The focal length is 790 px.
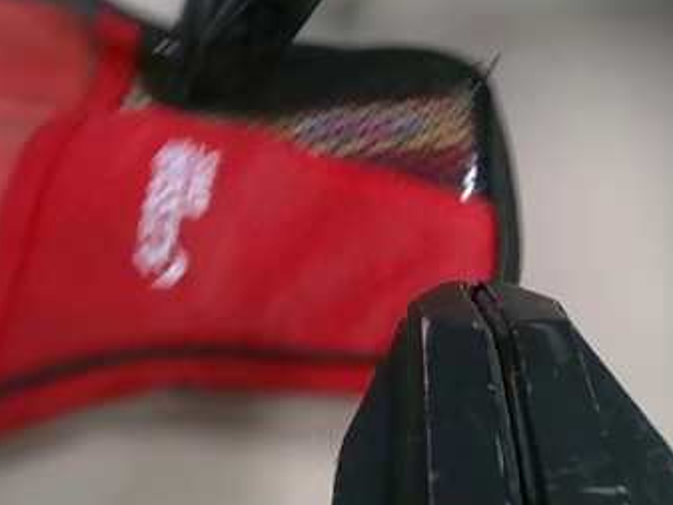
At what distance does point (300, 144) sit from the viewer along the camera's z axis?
204 millimetres

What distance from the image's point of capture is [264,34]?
0.221 m

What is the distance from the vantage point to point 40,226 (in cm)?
17.9

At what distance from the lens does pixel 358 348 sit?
168 millimetres

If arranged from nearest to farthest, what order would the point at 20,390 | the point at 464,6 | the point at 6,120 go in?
the point at 20,390, the point at 6,120, the point at 464,6

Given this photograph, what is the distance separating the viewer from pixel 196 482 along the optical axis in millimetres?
176

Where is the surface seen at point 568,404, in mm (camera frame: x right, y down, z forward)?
(20, 13, 67)

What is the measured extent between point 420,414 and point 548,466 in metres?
0.011

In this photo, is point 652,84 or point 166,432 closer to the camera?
point 166,432

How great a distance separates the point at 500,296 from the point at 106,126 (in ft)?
0.438

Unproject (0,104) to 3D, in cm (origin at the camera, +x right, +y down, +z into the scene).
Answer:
(-8.9, -4.0, 21.7)

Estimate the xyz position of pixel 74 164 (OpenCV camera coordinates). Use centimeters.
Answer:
(-6.0, -2.0, 18.6)

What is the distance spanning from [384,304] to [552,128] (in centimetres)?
10.0

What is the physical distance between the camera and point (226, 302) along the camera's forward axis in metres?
0.172

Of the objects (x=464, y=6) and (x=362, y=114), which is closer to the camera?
(x=362, y=114)

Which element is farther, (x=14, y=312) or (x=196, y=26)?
(x=196, y=26)

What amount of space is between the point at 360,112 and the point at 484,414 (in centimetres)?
15.7

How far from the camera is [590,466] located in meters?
0.062

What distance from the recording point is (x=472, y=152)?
0.211 metres

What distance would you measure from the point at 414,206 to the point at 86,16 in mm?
116

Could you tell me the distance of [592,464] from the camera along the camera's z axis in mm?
62

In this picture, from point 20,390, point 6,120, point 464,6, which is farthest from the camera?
point 464,6

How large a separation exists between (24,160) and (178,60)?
51mm
